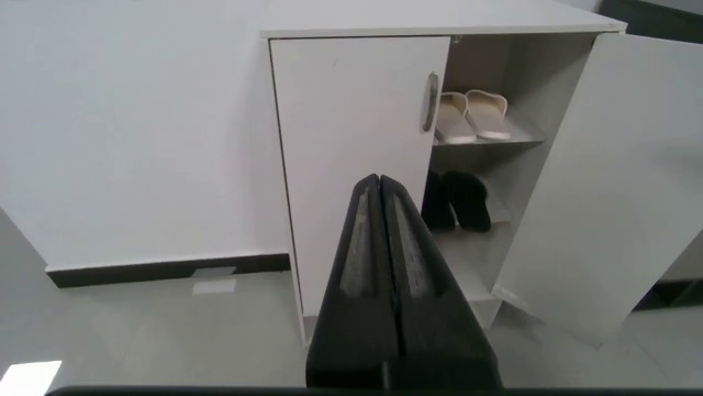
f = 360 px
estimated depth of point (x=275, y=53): 43.1cm.
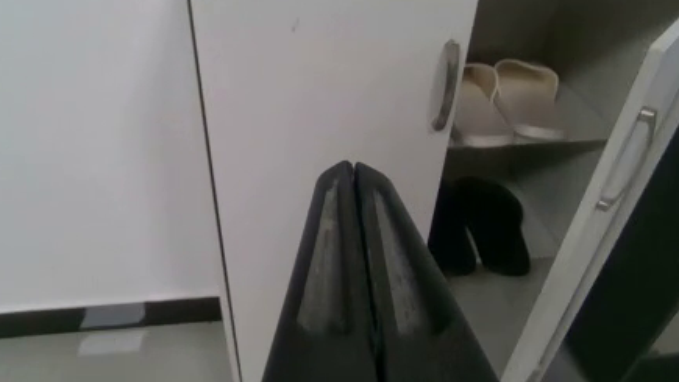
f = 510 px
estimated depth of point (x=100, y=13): 57.9cm.
